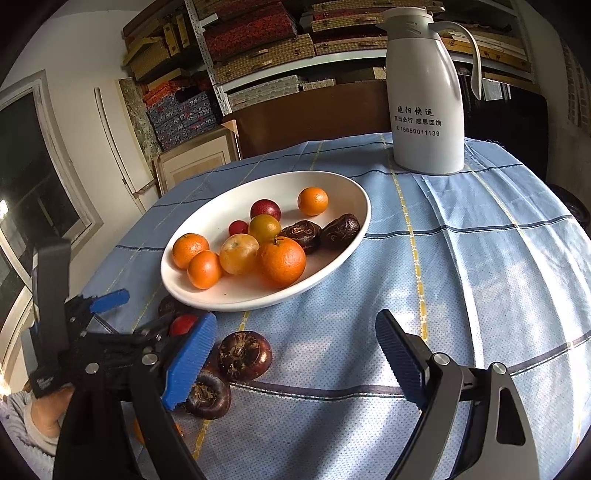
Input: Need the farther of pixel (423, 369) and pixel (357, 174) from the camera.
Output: Pixel (357, 174).
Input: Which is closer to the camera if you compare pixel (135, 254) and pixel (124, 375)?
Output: Pixel (124, 375).
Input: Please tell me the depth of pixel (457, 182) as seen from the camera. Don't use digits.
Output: Two hundred eighty-three millimetres.
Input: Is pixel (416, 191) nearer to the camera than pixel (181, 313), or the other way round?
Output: Pixel (181, 313).
